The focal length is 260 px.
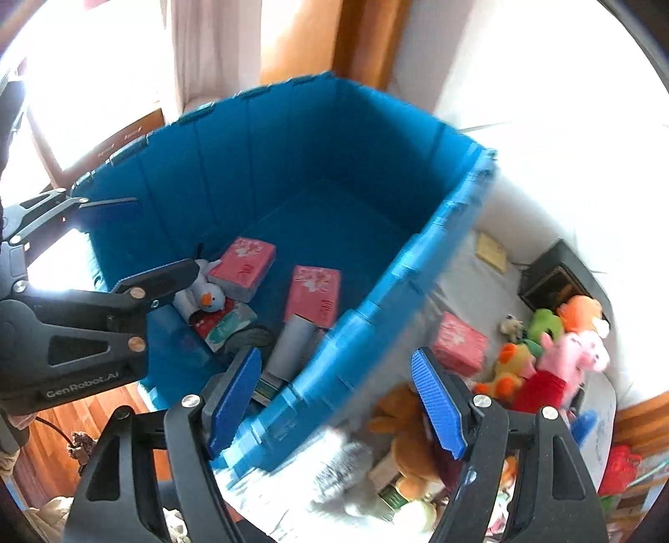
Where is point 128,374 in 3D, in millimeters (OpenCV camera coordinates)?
(-80, 36, 71)

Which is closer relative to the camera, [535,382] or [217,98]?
[535,382]

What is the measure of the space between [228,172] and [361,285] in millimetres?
343

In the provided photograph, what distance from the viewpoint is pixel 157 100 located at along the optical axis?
0.927 metres

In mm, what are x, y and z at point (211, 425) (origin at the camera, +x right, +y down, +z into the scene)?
(-40, 47, 67)

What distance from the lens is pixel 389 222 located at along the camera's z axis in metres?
0.618

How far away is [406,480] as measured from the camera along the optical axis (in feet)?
0.832

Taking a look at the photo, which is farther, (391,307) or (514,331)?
(514,331)

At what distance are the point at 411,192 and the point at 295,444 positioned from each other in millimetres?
538

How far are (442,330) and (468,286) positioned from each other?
0.191m

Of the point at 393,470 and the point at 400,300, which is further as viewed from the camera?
the point at 393,470

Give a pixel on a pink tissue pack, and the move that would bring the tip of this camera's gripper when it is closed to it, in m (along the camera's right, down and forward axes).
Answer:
(460, 343), offset (0.238, 0.078, 0.307)

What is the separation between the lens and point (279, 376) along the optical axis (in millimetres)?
362

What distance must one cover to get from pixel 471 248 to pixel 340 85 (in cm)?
53.4

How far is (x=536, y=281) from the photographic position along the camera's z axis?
1.705ft

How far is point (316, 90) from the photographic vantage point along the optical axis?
42.6 centimetres

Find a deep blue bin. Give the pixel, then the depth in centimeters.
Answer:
(376, 301), 17.0 centimeters

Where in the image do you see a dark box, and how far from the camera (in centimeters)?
[552,280], 46.5 centimeters

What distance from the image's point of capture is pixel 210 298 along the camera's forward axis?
1.307 ft

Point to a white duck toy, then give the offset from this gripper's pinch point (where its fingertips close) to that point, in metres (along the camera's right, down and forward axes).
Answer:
(205, 295), offset (-0.218, -0.016, 0.265)

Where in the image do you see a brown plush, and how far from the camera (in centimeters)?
[402,435], 31.2 centimeters

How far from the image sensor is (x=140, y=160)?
25.6cm
